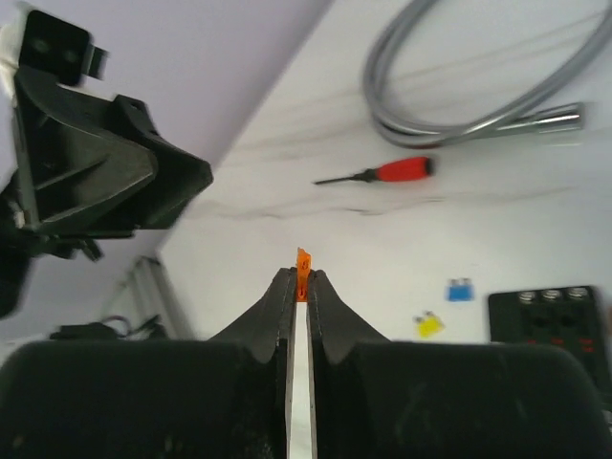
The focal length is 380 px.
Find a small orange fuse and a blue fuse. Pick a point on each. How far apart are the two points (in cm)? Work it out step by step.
Small orange fuse: pixel (302, 265), depth: about 14.6 cm
Blue fuse: pixel (460, 291), depth: about 30.6 cm
Difference across the image: about 13.1 cm
Depth difference = 30.6 - 14.6 = 16.0 cm
Total distance = sqrt(difference across the image^2 + depth difference^2) = sqrt(13.1^2 + 16.0^2) = 20.7 cm
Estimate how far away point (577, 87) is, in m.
0.309
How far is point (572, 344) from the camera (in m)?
0.227
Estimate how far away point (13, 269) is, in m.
0.284
